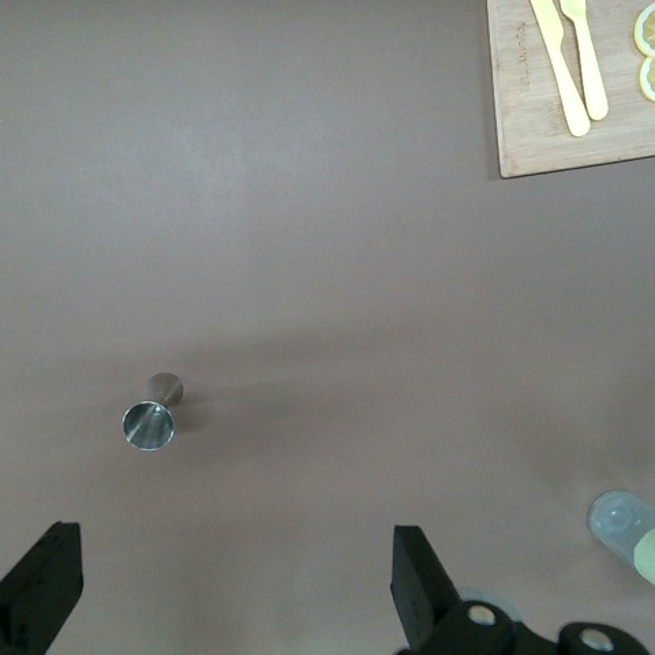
tcp to the jigger along the approach axis, how far
(in inches) -> 13.1 inches
does the gripper need to shift left to line up with the jigger
Write 1 for yes and 0 for no. -> 1
